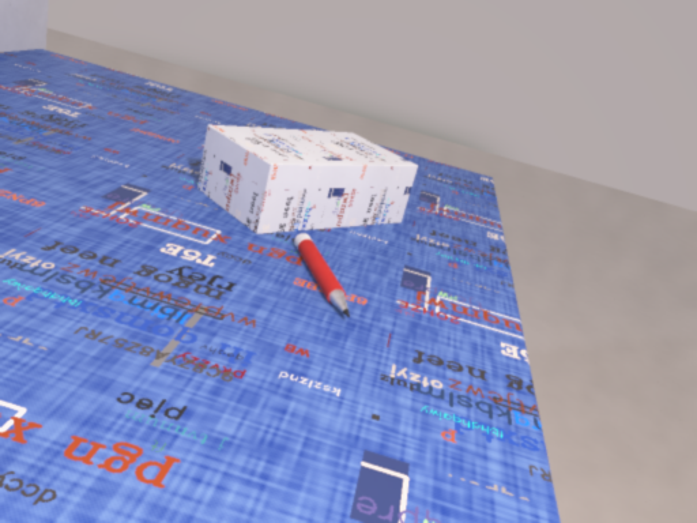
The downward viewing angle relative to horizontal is 23 degrees.
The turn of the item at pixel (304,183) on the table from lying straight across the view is 41 degrees.
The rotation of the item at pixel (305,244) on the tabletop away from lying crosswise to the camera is 71 degrees.
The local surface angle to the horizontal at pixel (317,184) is 90 degrees.
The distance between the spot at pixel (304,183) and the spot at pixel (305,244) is 7 centimeters.
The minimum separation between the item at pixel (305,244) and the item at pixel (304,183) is 3 centimeters.
